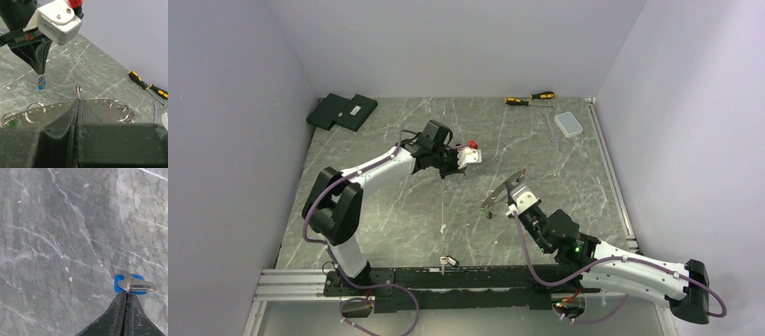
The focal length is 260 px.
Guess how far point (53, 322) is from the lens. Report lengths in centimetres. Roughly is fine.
27 centimetres.
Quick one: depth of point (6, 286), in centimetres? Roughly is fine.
30 centimetres.
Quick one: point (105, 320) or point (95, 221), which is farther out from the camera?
Point (95, 221).
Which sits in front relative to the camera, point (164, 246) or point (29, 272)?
Point (164, 246).
